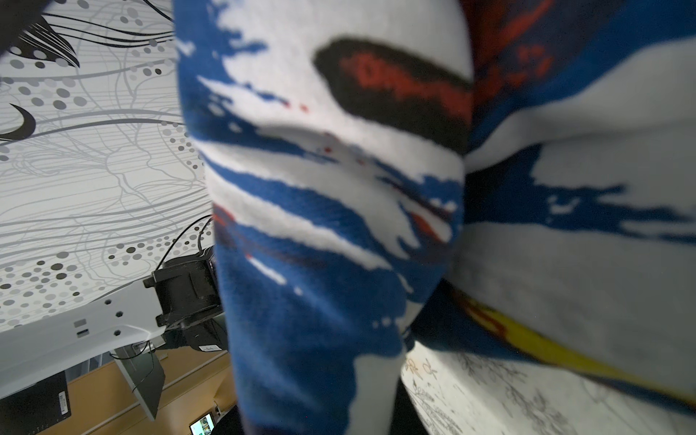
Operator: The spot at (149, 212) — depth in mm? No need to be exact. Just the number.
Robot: 582
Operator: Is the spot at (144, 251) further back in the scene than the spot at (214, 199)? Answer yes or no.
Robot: Yes.
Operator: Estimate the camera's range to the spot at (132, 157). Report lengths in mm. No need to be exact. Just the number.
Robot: 523
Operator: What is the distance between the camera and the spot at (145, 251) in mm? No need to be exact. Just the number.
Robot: 608
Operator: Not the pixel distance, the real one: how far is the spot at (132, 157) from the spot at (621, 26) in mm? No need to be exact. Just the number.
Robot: 703
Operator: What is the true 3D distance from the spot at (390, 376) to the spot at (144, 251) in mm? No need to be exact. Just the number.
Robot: 746
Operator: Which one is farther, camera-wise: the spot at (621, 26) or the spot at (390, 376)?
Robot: spot at (390, 376)
